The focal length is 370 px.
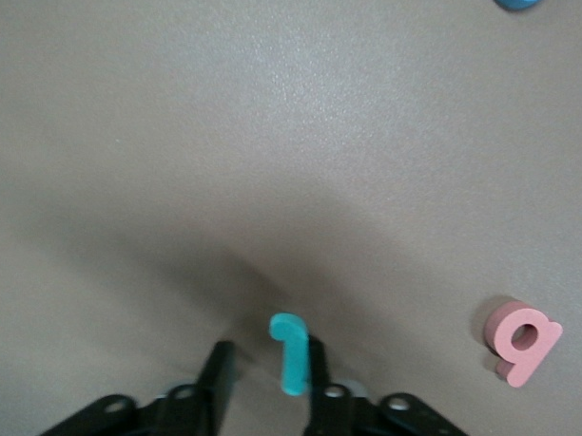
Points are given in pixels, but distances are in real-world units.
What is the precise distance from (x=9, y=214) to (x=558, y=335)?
0.228 meters

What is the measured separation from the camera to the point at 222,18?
0.137m

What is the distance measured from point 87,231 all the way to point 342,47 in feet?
0.404

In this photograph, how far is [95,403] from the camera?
10.9cm

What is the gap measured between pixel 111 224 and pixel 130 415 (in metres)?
0.073

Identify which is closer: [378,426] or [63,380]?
[378,426]

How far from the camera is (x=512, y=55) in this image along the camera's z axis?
0.140 m

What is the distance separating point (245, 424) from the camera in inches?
6.32

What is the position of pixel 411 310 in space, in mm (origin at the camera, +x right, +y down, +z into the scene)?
(51, 39, 154)

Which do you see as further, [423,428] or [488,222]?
[488,222]

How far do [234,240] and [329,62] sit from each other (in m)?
0.078

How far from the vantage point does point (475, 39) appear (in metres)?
0.139

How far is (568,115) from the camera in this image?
0.144 m

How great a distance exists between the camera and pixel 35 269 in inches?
5.88

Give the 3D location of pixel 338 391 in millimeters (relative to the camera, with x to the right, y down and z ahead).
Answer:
(15, 55, 115)

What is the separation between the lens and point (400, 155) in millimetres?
145

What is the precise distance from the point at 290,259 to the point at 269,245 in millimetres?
10

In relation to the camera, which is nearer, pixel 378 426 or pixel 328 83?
pixel 378 426

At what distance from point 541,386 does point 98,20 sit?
0.236m

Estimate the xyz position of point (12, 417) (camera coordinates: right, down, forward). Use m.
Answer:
(-0.121, 0.087, 0.158)

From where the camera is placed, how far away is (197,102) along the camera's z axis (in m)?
0.141
